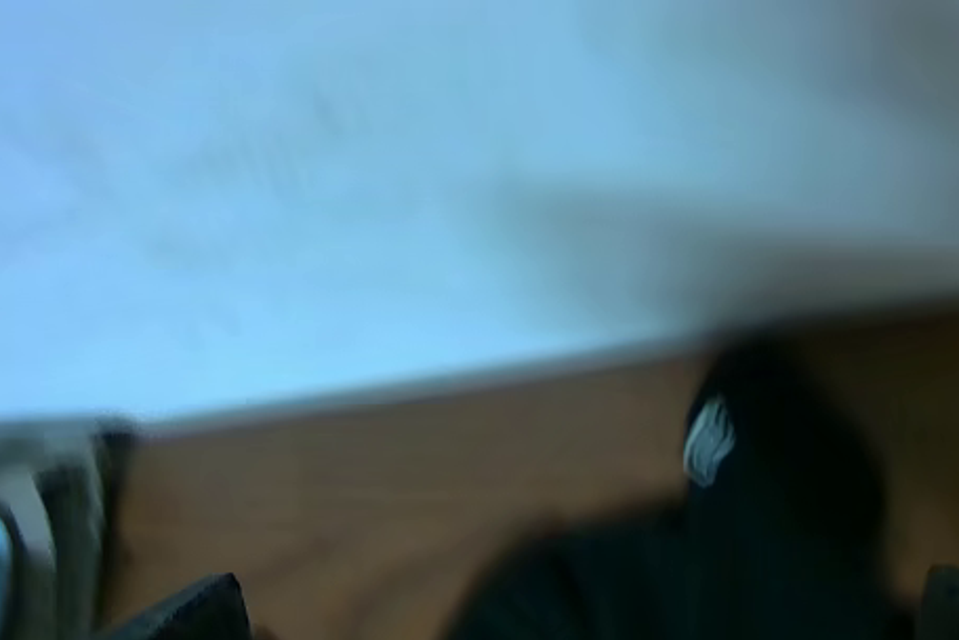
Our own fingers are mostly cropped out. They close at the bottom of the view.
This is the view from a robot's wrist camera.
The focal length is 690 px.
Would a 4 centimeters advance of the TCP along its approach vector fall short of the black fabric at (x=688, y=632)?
Yes.
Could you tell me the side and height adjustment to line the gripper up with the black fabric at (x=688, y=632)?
Right 3.6 centimeters and down 9.7 centimeters.
